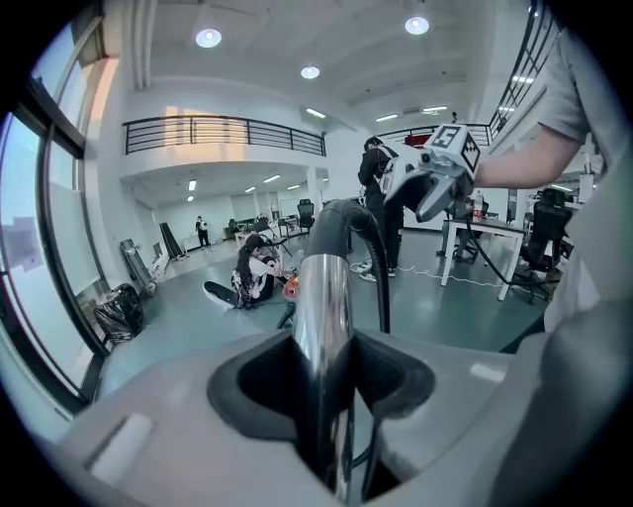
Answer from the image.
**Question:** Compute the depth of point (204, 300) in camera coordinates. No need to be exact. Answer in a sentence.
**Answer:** Point (204, 300) is at a depth of 164 cm.

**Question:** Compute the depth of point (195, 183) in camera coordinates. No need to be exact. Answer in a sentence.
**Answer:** Point (195, 183) is at a depth of 335 cm.

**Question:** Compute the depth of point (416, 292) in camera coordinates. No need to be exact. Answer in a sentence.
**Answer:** Point (416, 292) is at a depth of 142 cm.

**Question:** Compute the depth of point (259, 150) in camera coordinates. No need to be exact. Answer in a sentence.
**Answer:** Point (259, 150) is at a depth of 330 cm.

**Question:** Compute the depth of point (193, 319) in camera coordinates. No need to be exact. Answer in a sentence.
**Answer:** Point (193, 319) is at a depth of 128 cm.

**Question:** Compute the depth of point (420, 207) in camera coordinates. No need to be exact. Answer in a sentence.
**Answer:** Point (420, 207) is at a depth of 21 cm.

